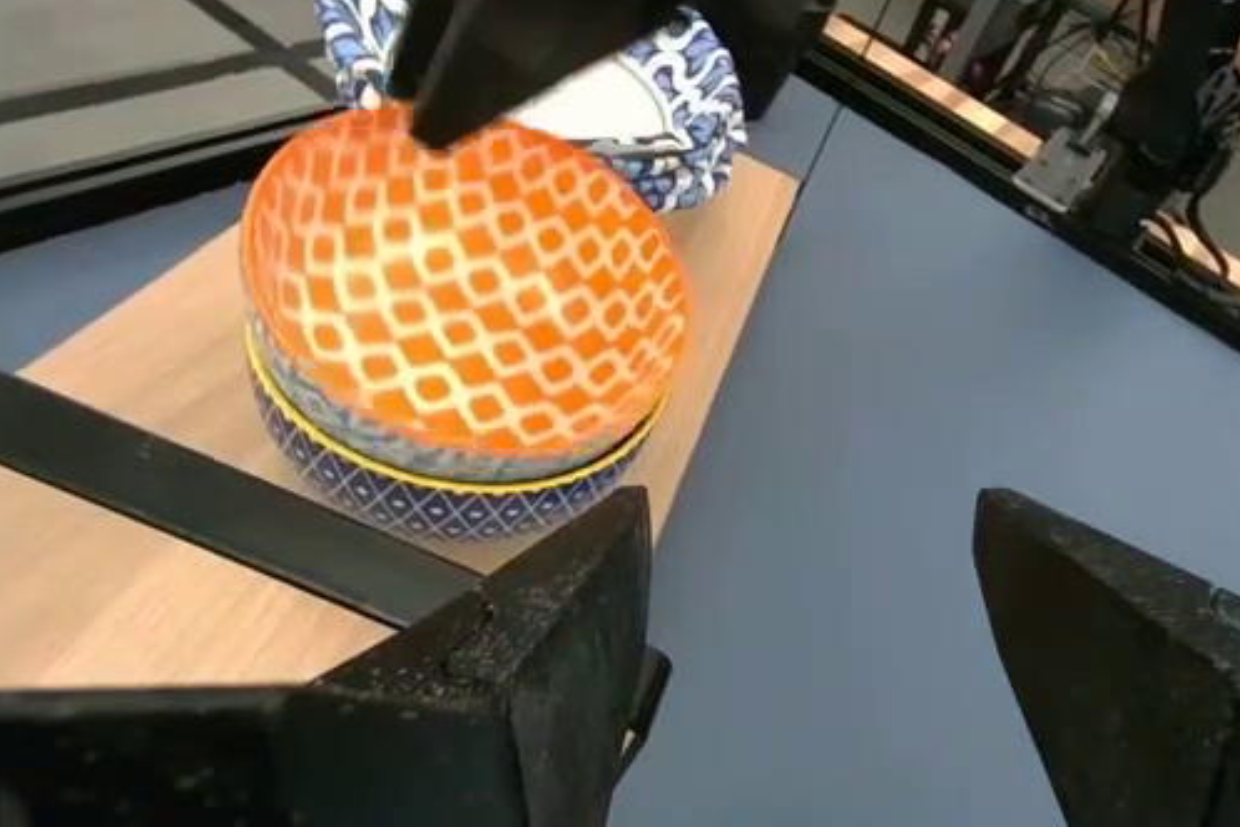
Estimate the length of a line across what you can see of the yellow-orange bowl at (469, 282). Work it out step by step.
Actual size ≈ 10.9 cm
Opposite edges: (243, 263), (686, 333)
Size in the image = sqrt((686 - 243)^2 + (333 - 263)^2) = 448 px
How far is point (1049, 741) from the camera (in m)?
0.09
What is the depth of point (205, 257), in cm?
25.2
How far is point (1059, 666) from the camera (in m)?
0.08
